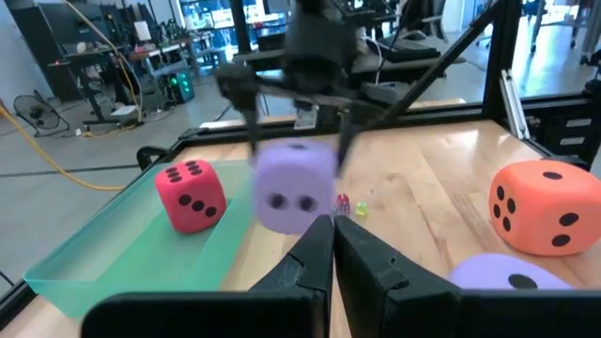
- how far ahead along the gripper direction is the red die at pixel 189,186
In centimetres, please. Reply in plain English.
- Only counting the approach direction, the red die at pixel 189,186 is forward of the fingertip plane by 27.8 cm.
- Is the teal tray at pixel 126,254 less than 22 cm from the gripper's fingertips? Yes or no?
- no
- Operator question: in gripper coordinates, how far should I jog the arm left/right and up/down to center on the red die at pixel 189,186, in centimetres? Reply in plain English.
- The in-plane displacement from the gripper axis to the red die at pixel 189,186 amounts to 16.3 cm to the left and 10.1 cm down.
